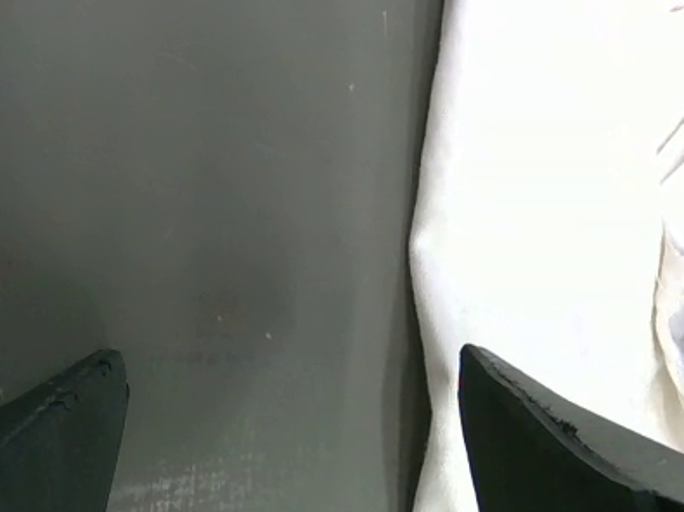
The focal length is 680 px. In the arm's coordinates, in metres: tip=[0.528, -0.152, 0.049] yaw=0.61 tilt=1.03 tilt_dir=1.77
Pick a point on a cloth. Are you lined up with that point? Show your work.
Cloth: at (624, 194)
Where the gripper would land, going straight down: (235, 357)
Gap right in the image: about 0.136 m
Gap up in the image: about 0.049 m
Image right, in the arm's axes = (cos(yaw), sin(yaw)) = (cos(0.61), sin(0.61)) = (0.820, 0.573)
Image up, in the arm's axes = (-sin(yaw), cos(yaw)) = (-0.573, 0.820)
Move = gap right * image right + gap up * image up = 0.136 * (0.820, 0.573) + 0.049 * (-0.573, 0.820) = (0.083, 0.118) m
Goal = tip + move = (0.528, -0.152) + (0.083, 0.118) = (0.611, -0.034) m
Distance to move = sqrt(0.083^2 + 0.118^2) = 0.144 m
Lined up (within 0.02 m)? 0.144 >= 0.02, so no
